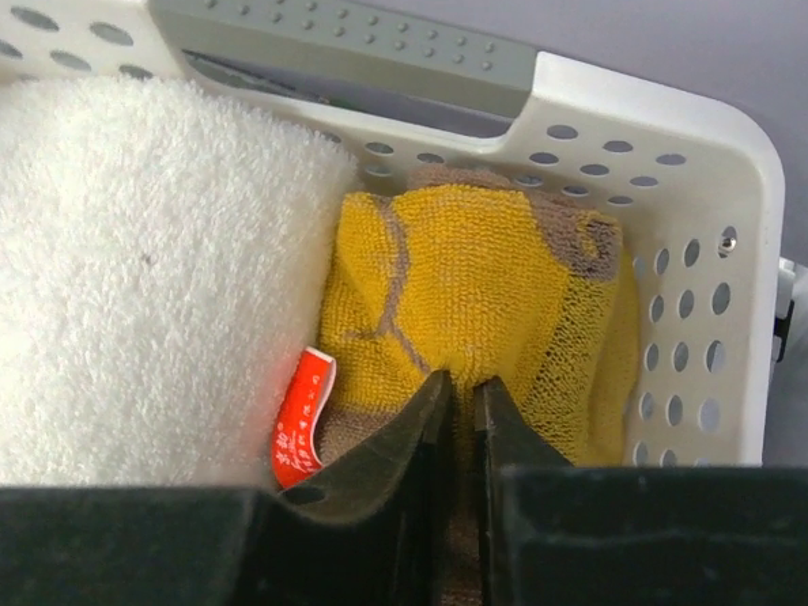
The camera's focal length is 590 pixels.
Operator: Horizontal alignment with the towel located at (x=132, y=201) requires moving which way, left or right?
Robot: left
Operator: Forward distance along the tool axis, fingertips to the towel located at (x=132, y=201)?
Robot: 0.7 inches
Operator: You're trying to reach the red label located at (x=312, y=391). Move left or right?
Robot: left
